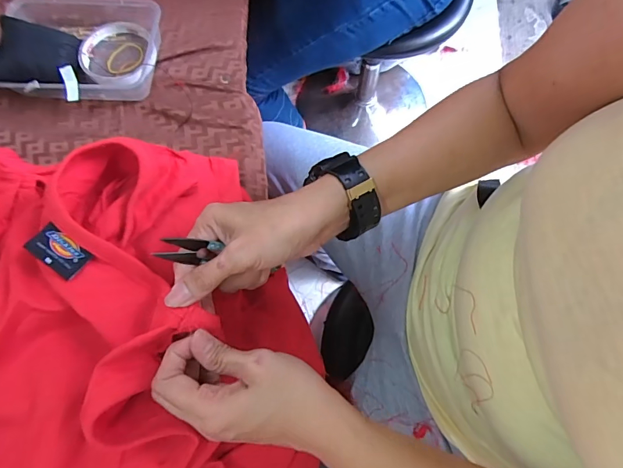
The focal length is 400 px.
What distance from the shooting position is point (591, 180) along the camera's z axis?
0.740 ft

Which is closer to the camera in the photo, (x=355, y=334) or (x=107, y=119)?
(x=107, y=119)

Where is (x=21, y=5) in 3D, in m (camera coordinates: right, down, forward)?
(-0.331, -0.260, 0.457)

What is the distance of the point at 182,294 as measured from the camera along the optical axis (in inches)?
11.46

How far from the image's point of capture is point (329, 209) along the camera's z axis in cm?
29.8

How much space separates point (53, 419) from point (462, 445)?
359 mm

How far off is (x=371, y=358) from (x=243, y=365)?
253mm

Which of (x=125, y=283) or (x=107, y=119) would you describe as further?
(x=107, y=119)

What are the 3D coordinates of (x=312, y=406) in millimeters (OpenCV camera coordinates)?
(1, 115, 267)

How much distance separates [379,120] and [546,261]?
3.042ft

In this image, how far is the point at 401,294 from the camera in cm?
47.3

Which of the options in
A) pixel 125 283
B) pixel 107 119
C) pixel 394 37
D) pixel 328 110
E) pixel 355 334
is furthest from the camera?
pixel 328 110

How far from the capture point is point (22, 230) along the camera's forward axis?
0.339 metres

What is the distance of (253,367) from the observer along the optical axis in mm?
270

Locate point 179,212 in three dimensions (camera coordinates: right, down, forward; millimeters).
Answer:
(-121, -20, 369)

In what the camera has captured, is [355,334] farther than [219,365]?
Yes

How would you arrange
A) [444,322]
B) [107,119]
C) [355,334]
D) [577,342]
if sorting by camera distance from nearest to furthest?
[577,342]
[444,322]
[107,119]
[355,334]

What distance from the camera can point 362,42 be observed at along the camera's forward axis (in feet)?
2.199

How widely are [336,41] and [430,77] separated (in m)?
0.668

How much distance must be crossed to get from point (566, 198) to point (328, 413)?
0.663 ft

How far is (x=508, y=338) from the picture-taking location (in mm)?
307

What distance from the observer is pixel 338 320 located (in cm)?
58.1

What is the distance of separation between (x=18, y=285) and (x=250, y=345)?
195 mm
